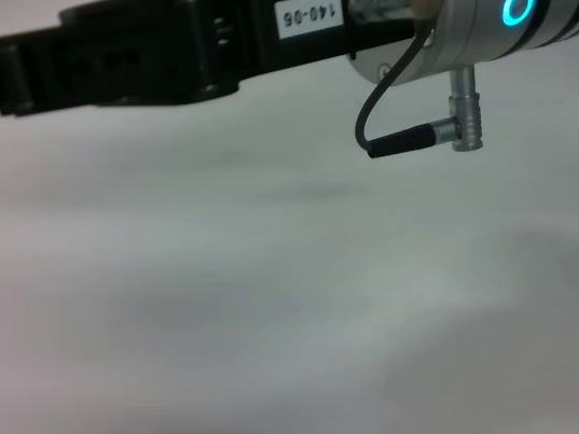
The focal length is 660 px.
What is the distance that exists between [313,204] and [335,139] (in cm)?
5.5

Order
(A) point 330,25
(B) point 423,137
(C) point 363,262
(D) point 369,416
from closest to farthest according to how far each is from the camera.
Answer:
(A) point 330,25, (B) point 423,137, (D) point 369,416, (C) point 363,262

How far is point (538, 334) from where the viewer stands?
0.315 meters

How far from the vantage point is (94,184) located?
37.6cm

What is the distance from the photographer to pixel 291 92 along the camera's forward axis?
430 mm

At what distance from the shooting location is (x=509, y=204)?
1.207 ft

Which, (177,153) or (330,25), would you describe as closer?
(330,25)

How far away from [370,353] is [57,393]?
0.142 m

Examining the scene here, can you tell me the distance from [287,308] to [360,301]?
0.036m

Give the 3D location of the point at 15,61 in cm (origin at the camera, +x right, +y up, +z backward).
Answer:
(-6.0, 3.4, -14.3)

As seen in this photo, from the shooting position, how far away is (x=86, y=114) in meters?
0.415

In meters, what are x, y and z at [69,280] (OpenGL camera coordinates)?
(-0.112, -0.032, -0.332)

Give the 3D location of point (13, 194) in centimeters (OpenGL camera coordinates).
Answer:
(-15.6, 1.3, -37.0)

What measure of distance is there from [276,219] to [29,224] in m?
0.135

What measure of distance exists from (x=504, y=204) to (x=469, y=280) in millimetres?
58

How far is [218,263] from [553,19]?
201 millimetres

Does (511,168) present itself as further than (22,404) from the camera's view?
Yes

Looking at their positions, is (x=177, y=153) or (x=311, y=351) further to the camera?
(x=177, y=153)

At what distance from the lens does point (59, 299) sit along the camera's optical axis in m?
0.324

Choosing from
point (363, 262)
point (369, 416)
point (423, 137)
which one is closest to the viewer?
point (423, 137)

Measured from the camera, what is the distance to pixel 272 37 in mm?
155

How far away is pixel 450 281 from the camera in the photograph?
33.4 centimetres

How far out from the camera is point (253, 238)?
0.351 meters
